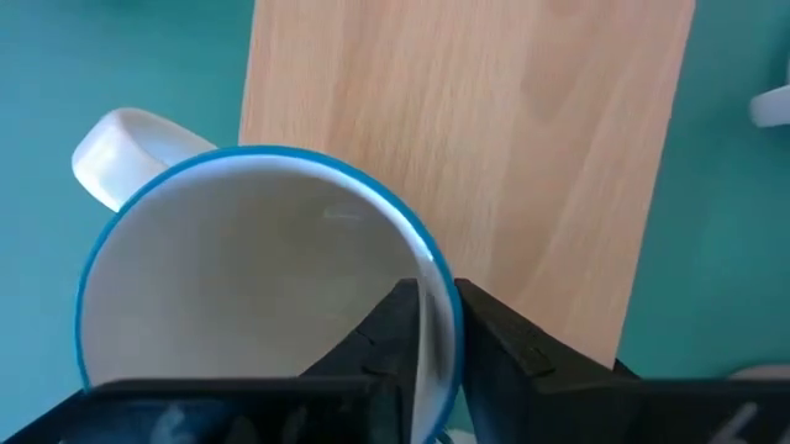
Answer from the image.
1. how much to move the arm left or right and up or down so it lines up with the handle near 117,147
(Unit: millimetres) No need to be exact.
82mm to the left, 40mm up
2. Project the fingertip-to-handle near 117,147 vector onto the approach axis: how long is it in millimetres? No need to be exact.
6mm
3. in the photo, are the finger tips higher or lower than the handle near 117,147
lower
